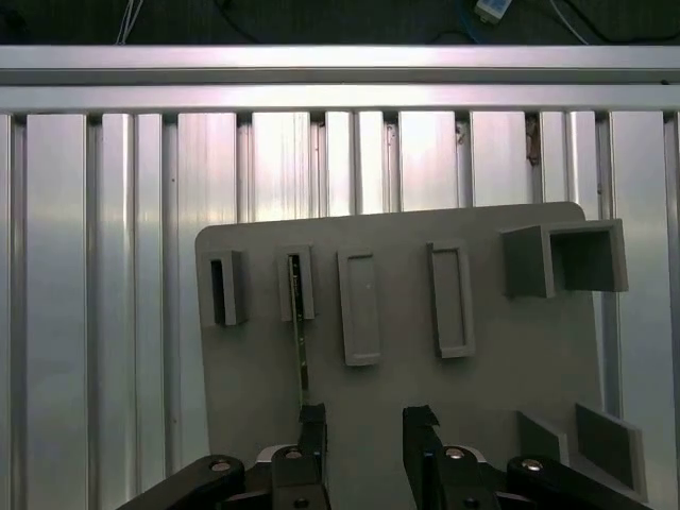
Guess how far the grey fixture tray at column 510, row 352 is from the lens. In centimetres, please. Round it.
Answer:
Around 22 cm.
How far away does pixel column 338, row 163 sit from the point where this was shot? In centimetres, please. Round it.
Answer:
Around 23 cm.
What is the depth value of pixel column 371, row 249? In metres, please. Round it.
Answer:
Around 0.21 m.
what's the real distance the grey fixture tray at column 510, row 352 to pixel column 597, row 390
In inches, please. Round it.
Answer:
Around 2 in.
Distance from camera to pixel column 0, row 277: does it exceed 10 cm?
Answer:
Yes.
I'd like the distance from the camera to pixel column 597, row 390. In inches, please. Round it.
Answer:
Around 9 in.
